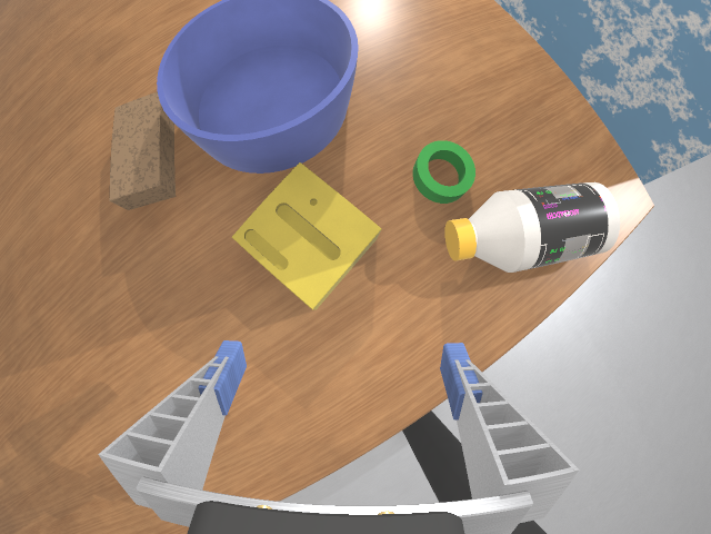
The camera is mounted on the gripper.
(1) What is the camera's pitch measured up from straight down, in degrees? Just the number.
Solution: 7
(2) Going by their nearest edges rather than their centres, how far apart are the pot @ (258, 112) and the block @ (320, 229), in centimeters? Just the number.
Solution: 1.1
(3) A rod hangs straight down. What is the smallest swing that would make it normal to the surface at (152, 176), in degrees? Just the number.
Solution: 1
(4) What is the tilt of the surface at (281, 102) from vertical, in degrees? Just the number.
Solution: 90
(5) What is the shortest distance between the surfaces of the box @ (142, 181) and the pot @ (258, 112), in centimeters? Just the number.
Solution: 1.9
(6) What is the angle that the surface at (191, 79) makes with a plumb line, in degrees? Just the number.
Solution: 5
